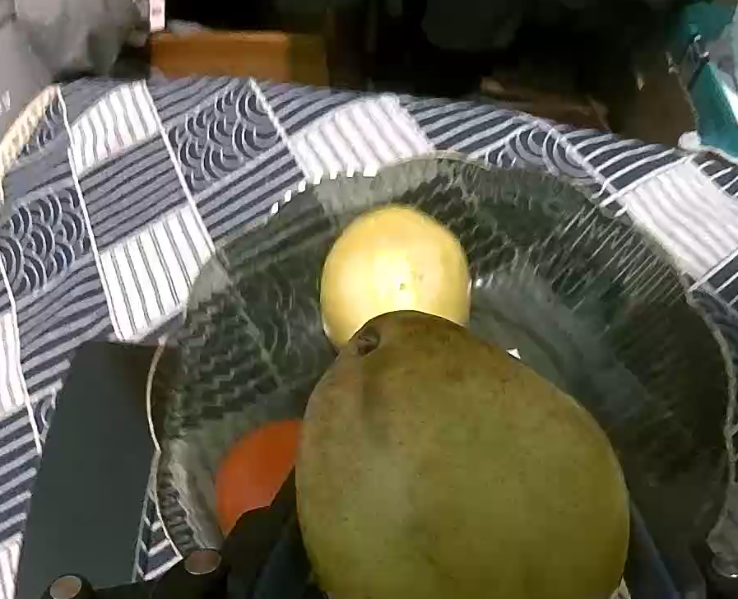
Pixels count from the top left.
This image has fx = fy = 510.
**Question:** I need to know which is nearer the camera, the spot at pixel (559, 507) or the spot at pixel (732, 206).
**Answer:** the spot at pixel (559, 507)

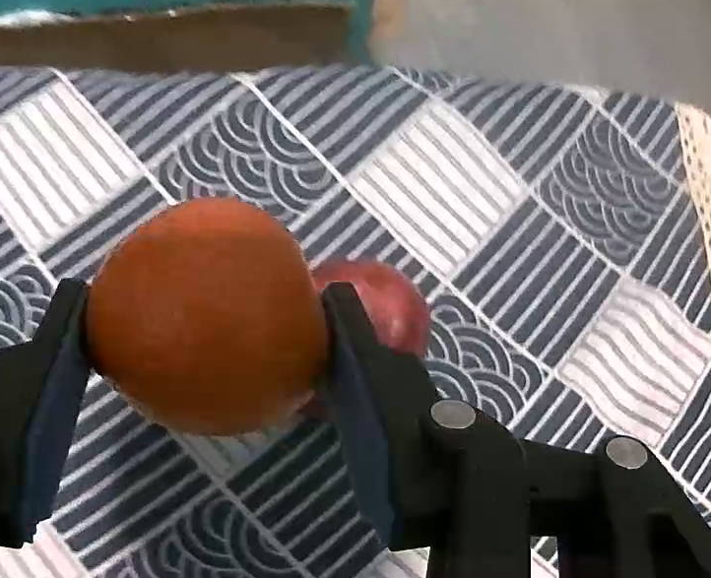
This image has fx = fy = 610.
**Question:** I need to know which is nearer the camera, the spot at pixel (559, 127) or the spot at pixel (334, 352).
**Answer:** the spot at pixel (334, 352)

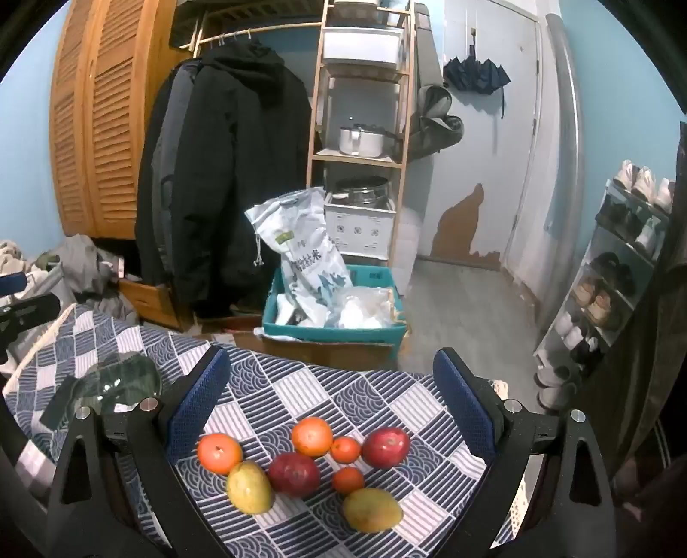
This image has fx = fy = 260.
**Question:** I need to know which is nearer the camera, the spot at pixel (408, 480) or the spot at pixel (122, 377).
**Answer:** the spot at pixel (408, 480)

